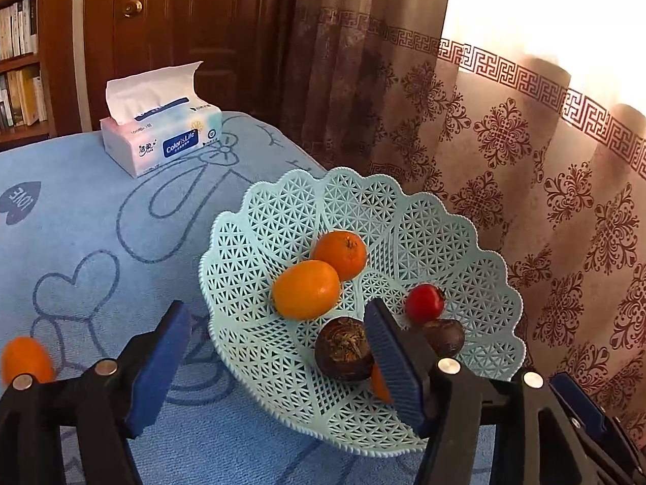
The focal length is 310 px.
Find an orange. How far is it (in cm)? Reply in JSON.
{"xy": [337, 248], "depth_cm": 21.6}
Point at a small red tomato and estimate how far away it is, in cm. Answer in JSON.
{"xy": [425, 301], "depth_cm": 20.0}
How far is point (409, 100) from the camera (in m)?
0.75
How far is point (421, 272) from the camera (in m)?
0.24
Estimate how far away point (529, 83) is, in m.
0.40
